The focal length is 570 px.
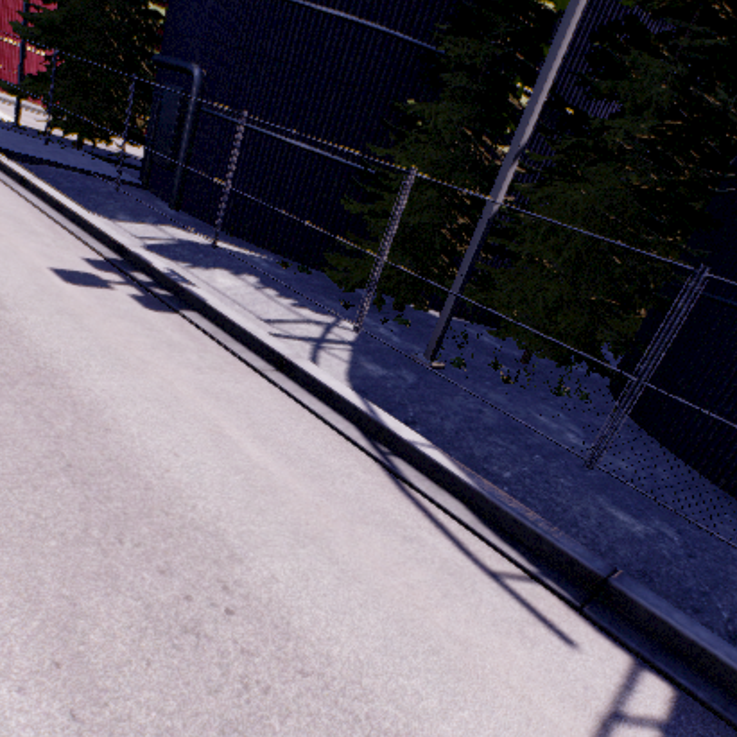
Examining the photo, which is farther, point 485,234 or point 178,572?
point 485,234

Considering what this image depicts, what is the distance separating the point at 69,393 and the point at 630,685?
574 cm

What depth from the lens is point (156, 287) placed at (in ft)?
32.8

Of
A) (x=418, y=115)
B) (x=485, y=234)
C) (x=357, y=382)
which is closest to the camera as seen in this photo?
(x=357, y=382)

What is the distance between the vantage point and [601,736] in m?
3.75

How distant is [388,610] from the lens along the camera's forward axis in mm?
4215

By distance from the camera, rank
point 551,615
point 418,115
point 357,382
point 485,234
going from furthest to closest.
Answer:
point 418,115 > point 485,234 > point 357,382 > point 551,615

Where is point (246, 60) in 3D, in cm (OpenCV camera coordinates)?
(-340, -828, 1699)

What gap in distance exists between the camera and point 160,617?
133 inches

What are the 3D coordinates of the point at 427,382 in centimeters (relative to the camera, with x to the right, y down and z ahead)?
(103, 33, 1025)

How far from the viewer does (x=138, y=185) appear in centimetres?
2018

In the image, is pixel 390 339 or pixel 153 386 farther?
pixel 390 339

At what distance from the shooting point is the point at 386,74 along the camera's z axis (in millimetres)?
15903

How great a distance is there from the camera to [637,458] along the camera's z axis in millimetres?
10382

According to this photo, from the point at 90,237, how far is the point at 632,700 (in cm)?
1178

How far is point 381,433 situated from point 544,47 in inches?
435

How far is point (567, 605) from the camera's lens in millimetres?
5185

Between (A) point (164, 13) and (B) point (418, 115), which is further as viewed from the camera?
(A) point (164, 13)

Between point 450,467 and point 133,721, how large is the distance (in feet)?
14.7

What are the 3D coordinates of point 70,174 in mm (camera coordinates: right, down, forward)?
(-8975, -5649, 17852)

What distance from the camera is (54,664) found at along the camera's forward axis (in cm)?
283

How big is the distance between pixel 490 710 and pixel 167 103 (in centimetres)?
1966

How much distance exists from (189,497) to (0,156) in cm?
1481
